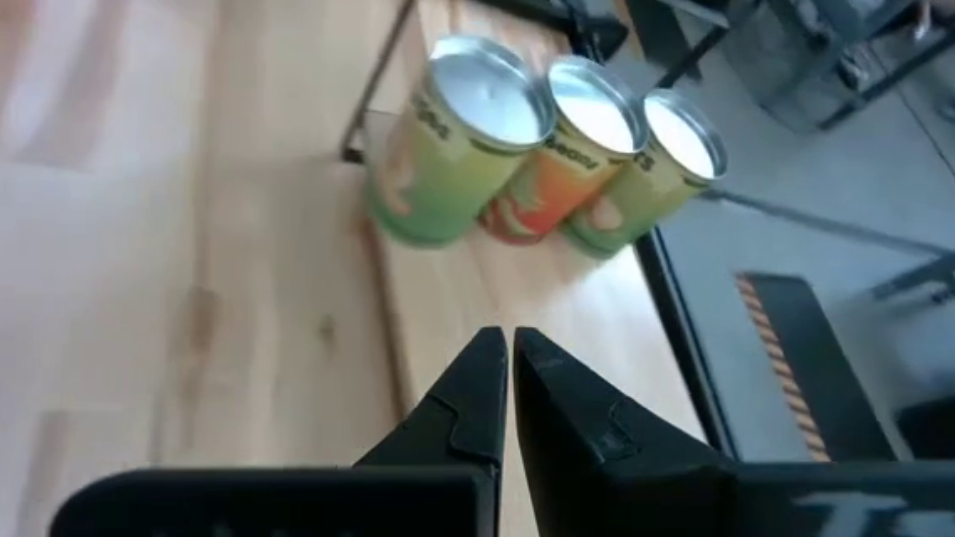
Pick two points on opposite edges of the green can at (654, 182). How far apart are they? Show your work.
Real size ~ 10.7 cm
Opposite edges: (607, 255), (699, 113)
Apparent size = sqrt((699 - 607)**2 + (255 - 113)**2) = 169 px
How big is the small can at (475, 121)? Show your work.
Real size ~ 11.4 cm
Opposite edges: (414, 243), (511, 52)
Apparent size = sqrt((511 - 414)**2 + (243 - 52)**2) = 214 px
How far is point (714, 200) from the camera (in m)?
2.211
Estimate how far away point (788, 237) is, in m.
2.333
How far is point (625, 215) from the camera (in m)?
0.344
